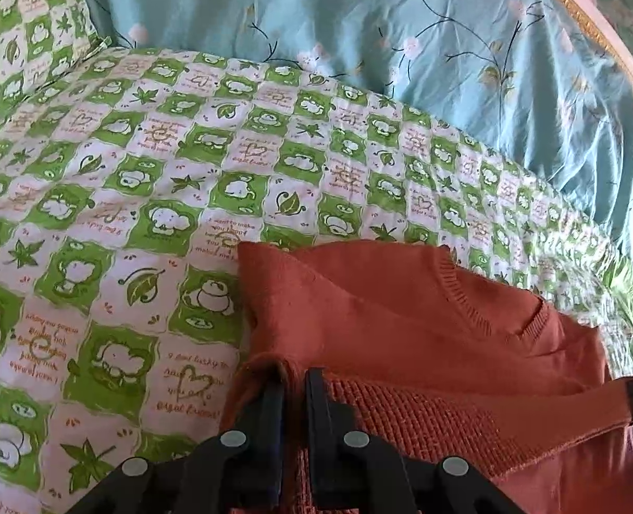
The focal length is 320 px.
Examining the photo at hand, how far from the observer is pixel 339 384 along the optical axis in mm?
126

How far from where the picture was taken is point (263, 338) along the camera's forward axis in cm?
12.8

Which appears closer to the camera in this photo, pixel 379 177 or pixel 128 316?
pixel 128 316

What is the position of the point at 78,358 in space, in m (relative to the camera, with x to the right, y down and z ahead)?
(-0.109, 0.044, 0.112)

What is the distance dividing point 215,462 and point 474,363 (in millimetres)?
185

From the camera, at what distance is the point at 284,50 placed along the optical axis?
30.9 centimetres

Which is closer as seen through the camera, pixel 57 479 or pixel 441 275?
pixel 57 479

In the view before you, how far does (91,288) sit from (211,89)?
225 millimetres

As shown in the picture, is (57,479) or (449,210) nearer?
(57,479)

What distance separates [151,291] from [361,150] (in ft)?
0.748

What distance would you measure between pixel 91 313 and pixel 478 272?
12.42 inches

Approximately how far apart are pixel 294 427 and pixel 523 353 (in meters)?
0.240

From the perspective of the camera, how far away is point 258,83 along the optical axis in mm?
297

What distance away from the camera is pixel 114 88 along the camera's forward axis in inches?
9.12

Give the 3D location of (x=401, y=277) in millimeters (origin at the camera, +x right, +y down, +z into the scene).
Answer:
(59, 14, 218)

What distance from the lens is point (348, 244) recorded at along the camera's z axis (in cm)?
21.8

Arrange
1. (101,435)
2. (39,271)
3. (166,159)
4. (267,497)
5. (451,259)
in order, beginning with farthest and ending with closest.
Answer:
(451,259) > (166,159) > (39,271) > (101,435) > (267,497)

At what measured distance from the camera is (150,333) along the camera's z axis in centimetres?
13.7

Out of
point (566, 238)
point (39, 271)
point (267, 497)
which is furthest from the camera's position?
point (566, 238)

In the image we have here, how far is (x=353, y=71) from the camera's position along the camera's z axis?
13.15 inches

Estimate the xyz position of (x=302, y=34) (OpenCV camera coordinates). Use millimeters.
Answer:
(-10, -250, 296)

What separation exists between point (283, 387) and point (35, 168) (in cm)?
24.0

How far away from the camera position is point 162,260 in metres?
0.165
